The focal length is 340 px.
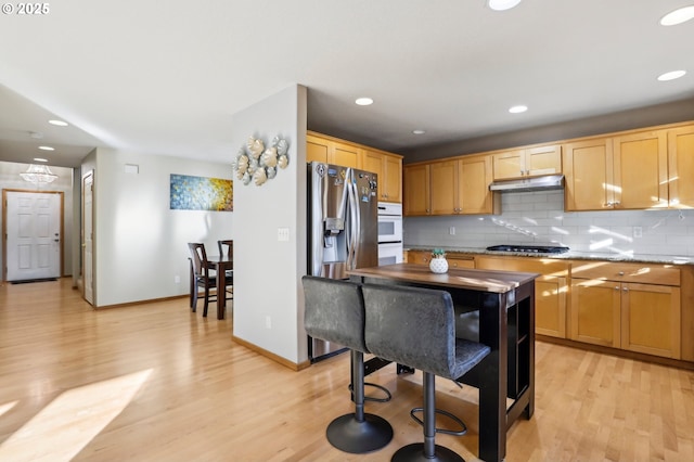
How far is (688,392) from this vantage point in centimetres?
249

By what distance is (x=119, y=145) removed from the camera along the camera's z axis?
16.4ft

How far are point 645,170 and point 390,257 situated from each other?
2.61 m

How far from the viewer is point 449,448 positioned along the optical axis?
186 cm

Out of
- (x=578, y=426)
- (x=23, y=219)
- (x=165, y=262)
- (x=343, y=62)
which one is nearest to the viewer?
(x=578, y=426)

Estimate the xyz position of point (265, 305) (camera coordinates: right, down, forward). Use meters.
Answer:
(-0.76, 0.69, 3.22)

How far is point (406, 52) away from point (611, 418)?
2.69 m

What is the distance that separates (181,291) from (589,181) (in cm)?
605

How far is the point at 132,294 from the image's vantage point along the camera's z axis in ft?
17.7

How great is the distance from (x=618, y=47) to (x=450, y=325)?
2.27m

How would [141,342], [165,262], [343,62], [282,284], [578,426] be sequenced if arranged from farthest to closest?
[165,262] → [141,342] → [282,284] → [343,62] → [578,426]

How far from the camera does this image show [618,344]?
10.4 ft

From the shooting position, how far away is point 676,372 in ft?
9.36

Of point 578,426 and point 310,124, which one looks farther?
point 310,124

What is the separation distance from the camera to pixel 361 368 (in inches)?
78.5

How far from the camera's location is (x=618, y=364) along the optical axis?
3014 mm

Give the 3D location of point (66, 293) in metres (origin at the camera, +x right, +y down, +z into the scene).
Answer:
(-5.14, 1.14, 6.31)

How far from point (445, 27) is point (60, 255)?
969cm

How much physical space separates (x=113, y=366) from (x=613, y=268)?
460cm

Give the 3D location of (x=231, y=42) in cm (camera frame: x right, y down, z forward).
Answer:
(-74, -120, 220)

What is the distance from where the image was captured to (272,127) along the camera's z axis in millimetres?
3107

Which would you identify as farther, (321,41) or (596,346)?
(596,346)

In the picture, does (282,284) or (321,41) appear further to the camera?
(282,284)
